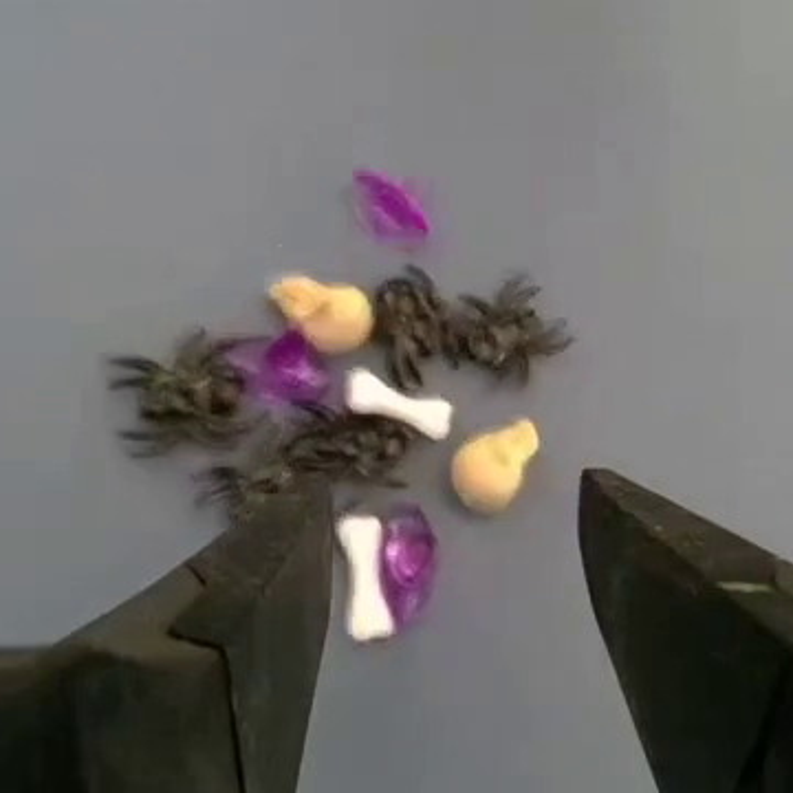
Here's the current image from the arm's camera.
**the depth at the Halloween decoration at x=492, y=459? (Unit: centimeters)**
16 cm

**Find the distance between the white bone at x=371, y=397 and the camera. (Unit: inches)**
6 in

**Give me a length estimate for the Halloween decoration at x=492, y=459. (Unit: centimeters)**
2 cm

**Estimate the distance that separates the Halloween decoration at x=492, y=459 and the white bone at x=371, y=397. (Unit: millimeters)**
30 mm

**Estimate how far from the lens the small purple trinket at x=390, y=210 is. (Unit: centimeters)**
18 cm

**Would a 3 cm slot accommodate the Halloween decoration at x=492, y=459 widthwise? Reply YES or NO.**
YES

